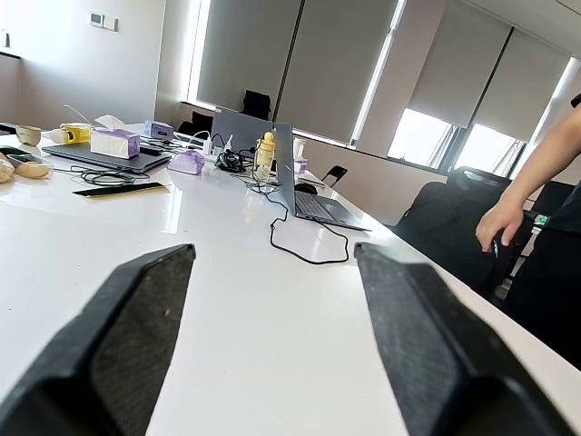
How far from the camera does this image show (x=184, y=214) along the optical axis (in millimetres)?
564

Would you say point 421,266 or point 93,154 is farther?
point 93,154

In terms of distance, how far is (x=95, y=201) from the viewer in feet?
1.66

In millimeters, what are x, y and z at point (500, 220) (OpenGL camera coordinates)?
(573, 36, -722)

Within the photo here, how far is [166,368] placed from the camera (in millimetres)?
82

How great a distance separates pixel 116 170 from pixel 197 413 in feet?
2.20

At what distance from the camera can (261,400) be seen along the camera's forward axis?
0.750 ft

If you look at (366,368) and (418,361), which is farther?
(366,368)

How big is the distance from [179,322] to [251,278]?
1.018 feet

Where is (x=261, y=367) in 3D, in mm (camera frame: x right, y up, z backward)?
(-19, -125, -258)

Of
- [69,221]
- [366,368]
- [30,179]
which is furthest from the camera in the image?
[30,179]

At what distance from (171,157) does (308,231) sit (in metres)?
0.64

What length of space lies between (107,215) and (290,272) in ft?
1.06

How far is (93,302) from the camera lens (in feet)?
0.21

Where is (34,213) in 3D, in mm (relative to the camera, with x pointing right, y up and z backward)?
(-367, 30, -409)

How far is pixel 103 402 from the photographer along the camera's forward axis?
5.6 centimetres

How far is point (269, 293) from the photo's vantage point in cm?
37.5

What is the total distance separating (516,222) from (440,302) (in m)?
0.86

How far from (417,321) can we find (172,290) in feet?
0.23

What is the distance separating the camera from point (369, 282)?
0.09 metres

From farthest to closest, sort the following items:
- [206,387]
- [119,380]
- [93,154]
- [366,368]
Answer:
[93,154]
[366,368]
[206,387]
[119,380]

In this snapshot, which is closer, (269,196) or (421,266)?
(421,266)

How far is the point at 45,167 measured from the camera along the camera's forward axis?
1.764 ft
